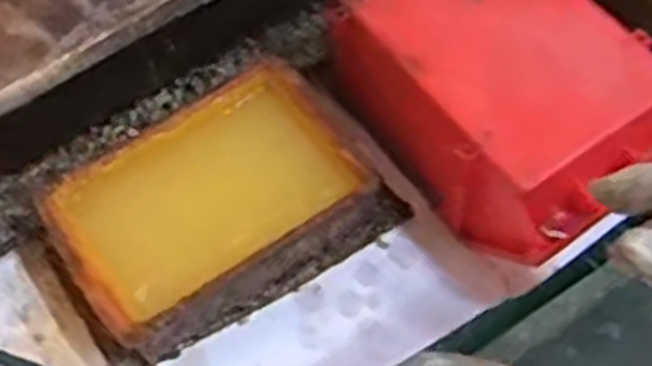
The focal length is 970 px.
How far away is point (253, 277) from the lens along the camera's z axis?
0.65 m

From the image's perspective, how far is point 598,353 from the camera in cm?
150.3

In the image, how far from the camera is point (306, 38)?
78.5cm

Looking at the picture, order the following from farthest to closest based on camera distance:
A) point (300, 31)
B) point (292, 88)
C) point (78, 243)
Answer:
point (300, 31)
point (292, 88)
point (78, 243)

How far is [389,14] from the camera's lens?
64.2 centimetres

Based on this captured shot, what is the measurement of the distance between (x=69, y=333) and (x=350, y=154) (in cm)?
23.1

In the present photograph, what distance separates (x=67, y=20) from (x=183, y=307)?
240 millimetres

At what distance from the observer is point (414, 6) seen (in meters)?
0.64

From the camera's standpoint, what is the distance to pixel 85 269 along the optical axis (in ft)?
2.02

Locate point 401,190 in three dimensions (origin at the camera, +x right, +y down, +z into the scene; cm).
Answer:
(5.6, 0.5, 71.4)

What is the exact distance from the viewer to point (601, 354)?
4.925 ft

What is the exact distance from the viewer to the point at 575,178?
0.62 meters

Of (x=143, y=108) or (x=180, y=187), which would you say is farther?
(x=143, y=108)

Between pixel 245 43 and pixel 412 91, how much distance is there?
19.5 centimetres

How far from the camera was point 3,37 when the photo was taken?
0.70m

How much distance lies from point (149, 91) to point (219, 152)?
0.355 feet

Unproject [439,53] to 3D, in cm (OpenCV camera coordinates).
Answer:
(7.4, -8.4, 62.6)

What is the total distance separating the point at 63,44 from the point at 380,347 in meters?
0.31

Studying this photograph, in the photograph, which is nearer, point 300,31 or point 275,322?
point 275,322

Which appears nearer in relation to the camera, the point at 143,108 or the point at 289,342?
the point at 289,342

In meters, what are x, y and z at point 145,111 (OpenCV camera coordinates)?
(-0.142, -0.056, 0.756)

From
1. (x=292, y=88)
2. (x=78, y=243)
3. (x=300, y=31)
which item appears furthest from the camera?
(x=300, y=31)

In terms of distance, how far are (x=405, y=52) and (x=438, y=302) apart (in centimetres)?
17.4
